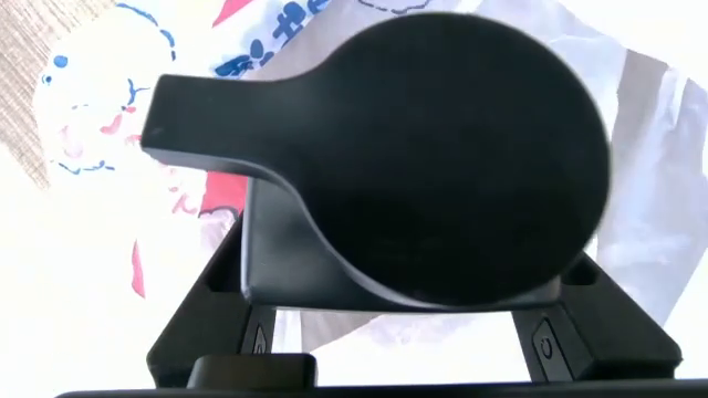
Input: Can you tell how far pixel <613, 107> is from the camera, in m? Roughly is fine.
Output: 0.17 metres
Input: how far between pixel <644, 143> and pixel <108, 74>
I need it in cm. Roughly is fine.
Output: 22 centimetres
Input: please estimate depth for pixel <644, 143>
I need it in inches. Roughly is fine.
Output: 6 inches
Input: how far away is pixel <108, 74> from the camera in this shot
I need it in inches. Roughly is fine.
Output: 5 inches
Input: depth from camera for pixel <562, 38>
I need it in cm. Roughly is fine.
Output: 17 centimetres
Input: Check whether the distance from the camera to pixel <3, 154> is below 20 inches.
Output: Yes
